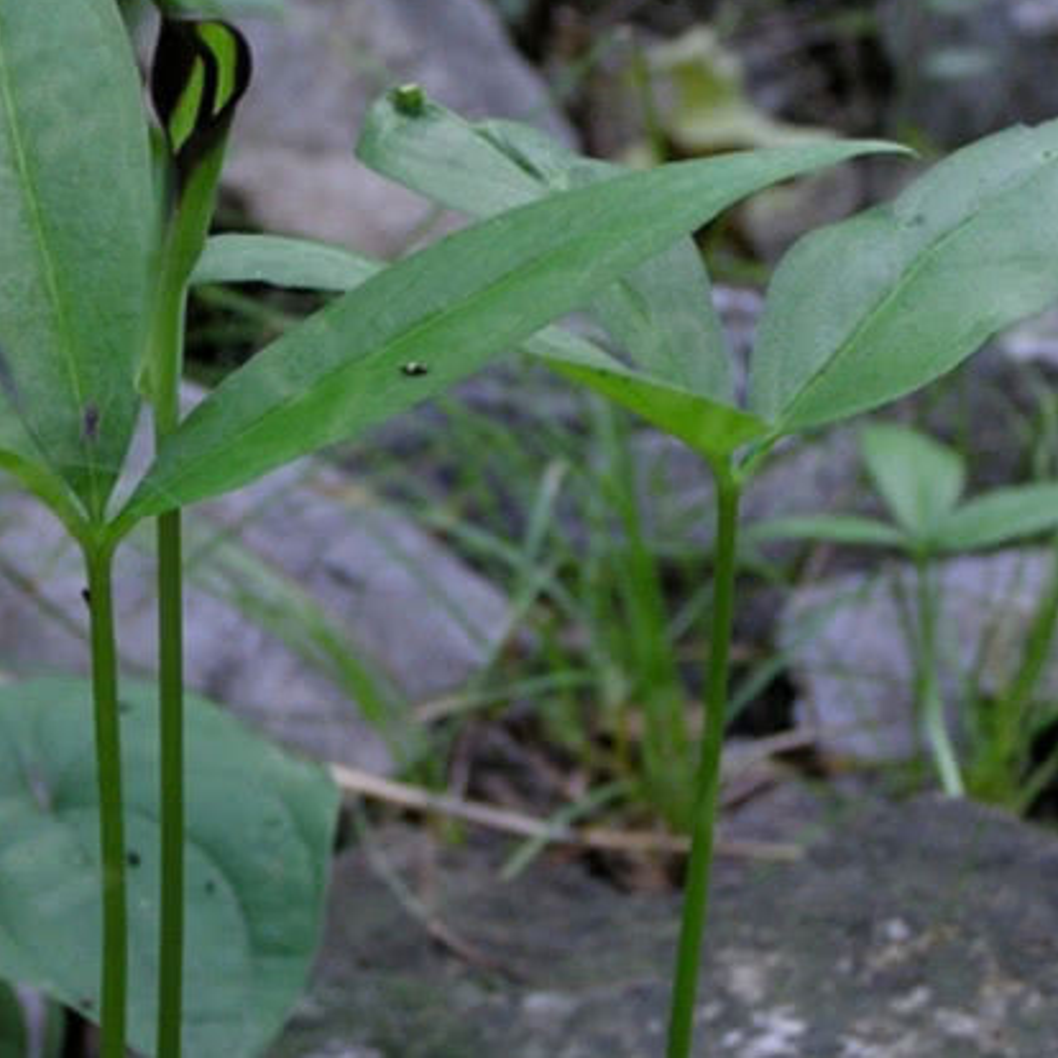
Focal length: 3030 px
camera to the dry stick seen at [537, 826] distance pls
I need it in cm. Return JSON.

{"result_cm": 45.3}

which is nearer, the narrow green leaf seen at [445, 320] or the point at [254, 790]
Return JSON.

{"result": "narrow green leaf seen at [445, 320]"}

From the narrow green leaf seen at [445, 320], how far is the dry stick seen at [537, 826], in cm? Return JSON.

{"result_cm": 18.6}

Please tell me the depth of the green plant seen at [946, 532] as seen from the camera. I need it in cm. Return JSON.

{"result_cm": 45.4}

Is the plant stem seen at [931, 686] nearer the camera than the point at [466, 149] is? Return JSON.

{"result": false}

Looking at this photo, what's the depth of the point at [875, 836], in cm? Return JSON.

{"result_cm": 41.2}

